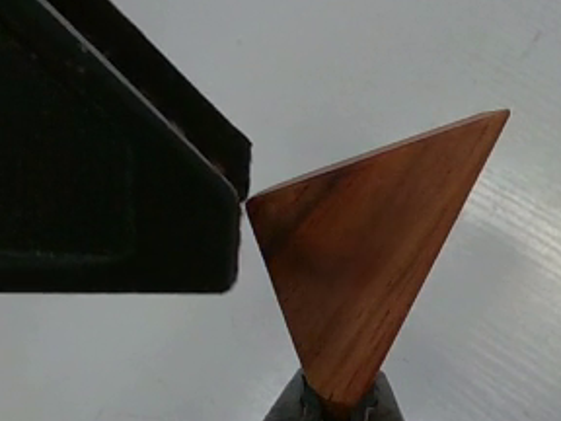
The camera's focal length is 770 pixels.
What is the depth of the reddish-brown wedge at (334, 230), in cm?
13.0
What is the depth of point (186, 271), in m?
0.09
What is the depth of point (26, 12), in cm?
7.7
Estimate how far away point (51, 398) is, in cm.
45.9
